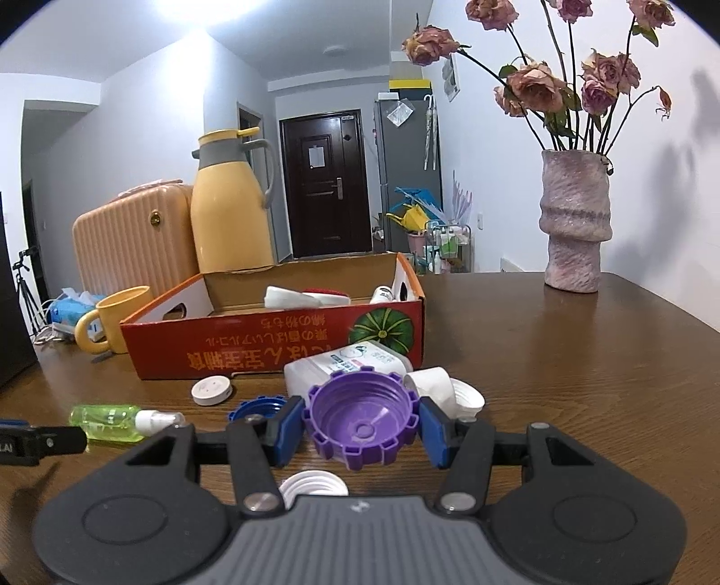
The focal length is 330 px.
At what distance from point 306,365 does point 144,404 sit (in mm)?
188

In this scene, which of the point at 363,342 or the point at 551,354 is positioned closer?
the point at 363,342

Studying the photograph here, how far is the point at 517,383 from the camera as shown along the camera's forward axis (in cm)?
27.5

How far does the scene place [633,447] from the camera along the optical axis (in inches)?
6.79

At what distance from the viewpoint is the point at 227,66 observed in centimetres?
245.6

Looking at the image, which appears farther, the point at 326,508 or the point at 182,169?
the point at 182,169

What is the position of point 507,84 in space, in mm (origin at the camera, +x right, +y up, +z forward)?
(213, 352, 362)

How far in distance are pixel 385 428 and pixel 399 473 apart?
0.08 meters

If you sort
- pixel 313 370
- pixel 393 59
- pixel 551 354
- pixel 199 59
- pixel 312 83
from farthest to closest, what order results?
pixel 312 83 → pixel 393 59 → pixel 199 59 → pixel 551 354 → pixel 313 370

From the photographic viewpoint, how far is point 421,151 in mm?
2679

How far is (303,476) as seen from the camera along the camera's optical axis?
18.0 cm

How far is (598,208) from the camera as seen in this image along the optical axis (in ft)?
1.34

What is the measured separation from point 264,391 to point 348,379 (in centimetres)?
17.3

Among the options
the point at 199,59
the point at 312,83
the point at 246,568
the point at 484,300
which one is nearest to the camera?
the point at 246,568

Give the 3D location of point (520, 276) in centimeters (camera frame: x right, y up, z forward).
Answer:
(30.6, 9.4, 59.2)

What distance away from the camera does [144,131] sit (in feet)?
7.20

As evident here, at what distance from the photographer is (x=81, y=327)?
0.36 meters

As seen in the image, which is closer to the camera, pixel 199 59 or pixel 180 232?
pixel 180 232

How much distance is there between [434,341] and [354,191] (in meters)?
4.45

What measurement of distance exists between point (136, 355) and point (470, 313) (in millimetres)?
421

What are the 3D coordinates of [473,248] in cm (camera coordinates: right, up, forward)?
(68.5, 46.9, 194.1)

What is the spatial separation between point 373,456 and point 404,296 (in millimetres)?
319

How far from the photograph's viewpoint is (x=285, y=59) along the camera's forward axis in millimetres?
2958
